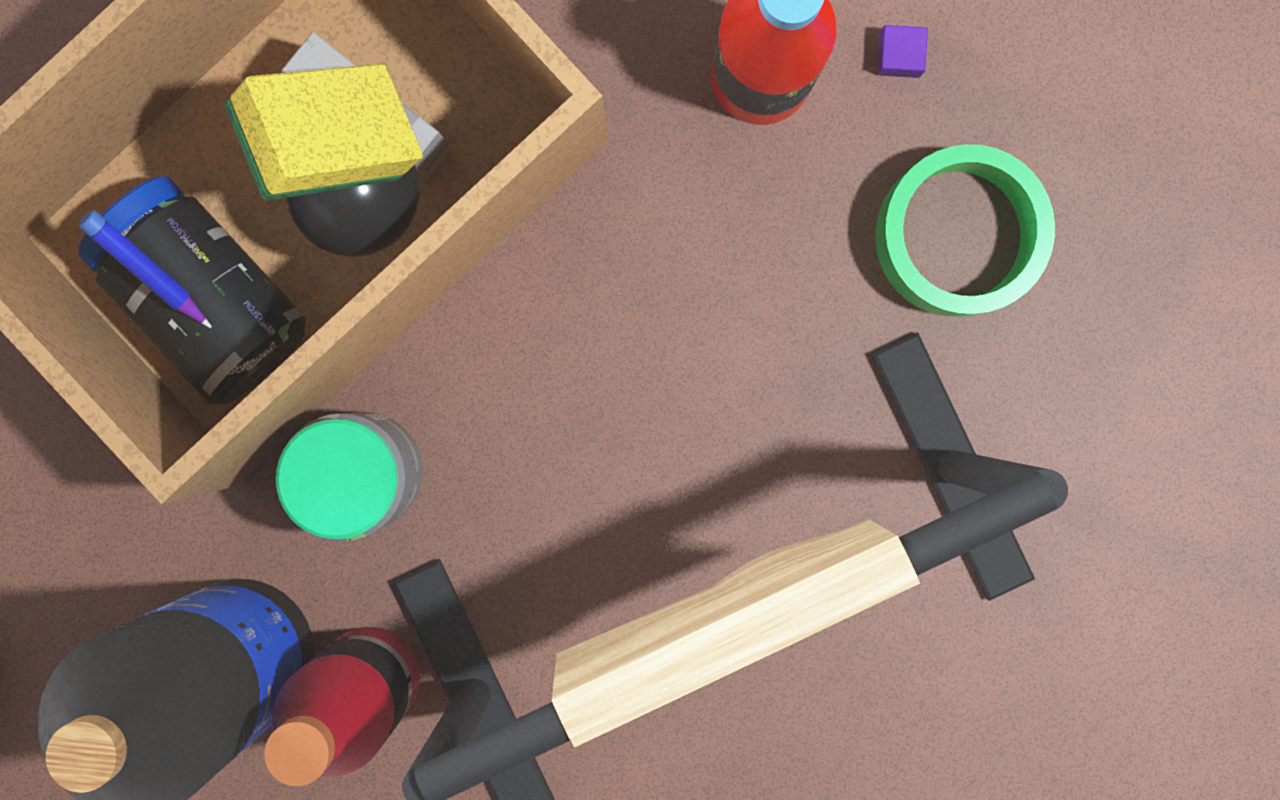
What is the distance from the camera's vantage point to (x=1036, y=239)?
1052 mm

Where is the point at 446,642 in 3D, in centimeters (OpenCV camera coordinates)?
(-11.3, 14.2, 109.0)

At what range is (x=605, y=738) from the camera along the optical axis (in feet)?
3.62

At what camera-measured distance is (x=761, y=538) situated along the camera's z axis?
43.34 inches

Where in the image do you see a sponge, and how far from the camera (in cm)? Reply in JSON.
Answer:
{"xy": [322, 130], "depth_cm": 92.2}

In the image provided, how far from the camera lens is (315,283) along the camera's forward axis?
1.10 metres

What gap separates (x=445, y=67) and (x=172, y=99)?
160 mm

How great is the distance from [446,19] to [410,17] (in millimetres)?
21

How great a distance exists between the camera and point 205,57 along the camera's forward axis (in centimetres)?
107.2

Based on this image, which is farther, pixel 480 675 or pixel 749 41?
pixel 480 675

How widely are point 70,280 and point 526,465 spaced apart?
0.29m

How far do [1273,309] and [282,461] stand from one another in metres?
0.58

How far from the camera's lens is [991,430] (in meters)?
1.10

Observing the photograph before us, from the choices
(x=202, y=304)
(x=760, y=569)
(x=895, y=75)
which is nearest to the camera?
(x=760, y=569)

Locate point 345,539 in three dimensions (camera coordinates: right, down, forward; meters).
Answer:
(-0.160, 0.076, 1.012)

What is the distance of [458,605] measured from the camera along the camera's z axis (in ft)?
3.58

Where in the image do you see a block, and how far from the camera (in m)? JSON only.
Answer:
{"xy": [902, 51], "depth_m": 1.073}

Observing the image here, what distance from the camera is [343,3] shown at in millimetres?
1096

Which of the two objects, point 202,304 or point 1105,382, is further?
point 1105,382
